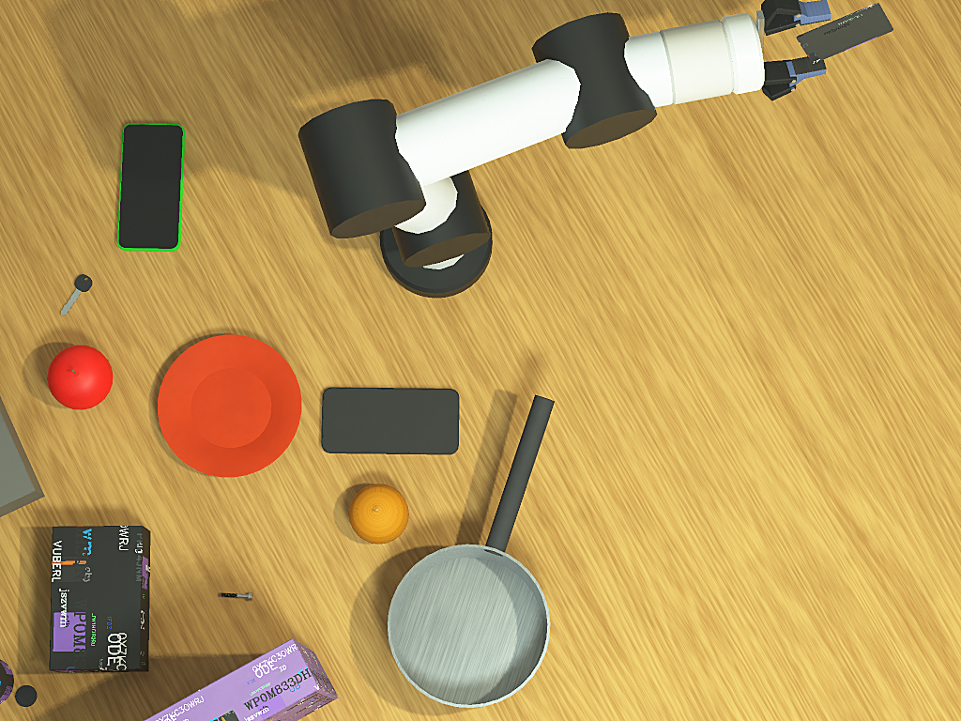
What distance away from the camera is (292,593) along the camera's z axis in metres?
2.542

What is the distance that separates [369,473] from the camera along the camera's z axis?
2565 millimetres

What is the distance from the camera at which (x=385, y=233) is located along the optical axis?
8.449 ft

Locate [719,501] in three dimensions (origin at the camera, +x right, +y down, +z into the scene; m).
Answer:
(0.261, 0.154, 2.556)

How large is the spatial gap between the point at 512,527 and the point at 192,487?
0.365 metres

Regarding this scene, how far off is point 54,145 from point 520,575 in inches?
28.08

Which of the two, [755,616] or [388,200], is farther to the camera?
[755,616]

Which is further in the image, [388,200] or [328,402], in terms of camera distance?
[328,402]

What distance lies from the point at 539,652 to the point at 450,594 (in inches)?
4.49

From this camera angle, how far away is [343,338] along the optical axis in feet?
8.500

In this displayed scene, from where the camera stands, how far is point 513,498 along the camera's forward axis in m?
2.453

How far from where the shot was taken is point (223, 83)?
264.2 cm

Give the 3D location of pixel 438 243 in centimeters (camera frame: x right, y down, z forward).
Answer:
(-4.2, -11.9, 237.4)

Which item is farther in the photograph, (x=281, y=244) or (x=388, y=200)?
(x=281, y=244)

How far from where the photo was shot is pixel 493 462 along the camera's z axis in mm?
2566

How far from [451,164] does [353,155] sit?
0.102 meters

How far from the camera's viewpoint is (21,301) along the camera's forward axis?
8.532ft

